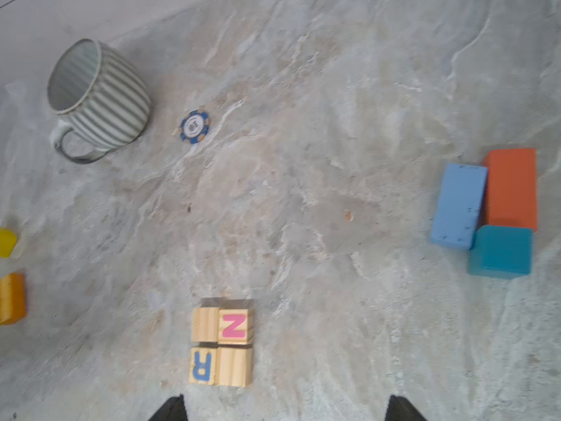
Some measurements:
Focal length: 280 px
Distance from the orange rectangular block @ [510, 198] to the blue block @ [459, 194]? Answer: 3.3 centimetres.
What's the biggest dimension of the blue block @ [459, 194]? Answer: 6.4 centimetres.
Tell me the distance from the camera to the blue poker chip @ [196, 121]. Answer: 34.0 centimetres.
